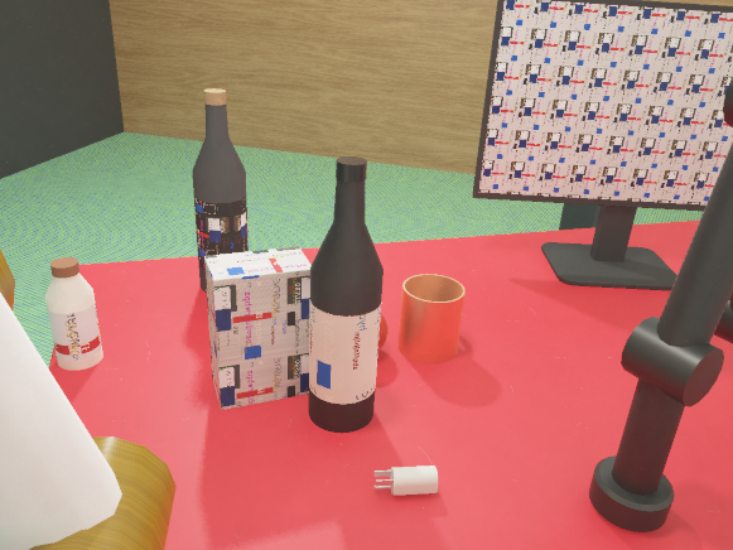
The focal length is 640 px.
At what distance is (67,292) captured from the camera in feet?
2.483

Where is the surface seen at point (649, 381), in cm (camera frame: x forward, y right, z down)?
(55.8, 24.9, 9.4)

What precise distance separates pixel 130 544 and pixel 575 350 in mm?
666

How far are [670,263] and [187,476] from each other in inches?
37.60

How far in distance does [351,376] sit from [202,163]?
1.349 ft

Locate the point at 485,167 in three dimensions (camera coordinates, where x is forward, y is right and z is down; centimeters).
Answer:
(107.5, 20.0, -18.2)

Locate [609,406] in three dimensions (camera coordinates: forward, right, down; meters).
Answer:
(0.782, 0.300, 0.162)

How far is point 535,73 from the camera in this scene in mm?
1007

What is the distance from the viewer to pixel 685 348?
0.532m

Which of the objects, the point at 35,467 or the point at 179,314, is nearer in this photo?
the point at 35,467

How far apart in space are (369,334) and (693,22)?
28.89 inches

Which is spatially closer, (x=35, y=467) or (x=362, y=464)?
(x=35, y=467)

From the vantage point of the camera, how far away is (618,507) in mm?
600

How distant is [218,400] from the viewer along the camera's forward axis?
0.750 m

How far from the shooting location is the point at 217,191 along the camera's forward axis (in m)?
0.915

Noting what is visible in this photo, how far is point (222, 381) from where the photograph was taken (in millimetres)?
724

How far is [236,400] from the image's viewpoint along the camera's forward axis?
74.2cm

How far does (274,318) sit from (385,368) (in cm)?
18.9

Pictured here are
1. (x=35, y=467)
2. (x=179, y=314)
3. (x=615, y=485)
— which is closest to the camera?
(x=35, y=467)

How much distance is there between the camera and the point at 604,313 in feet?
3.277

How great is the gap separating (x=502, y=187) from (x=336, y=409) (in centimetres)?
55.7

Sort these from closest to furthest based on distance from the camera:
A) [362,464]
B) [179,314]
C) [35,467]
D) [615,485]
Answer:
[35,467] < [615,485] < [362,464] < [179,314]
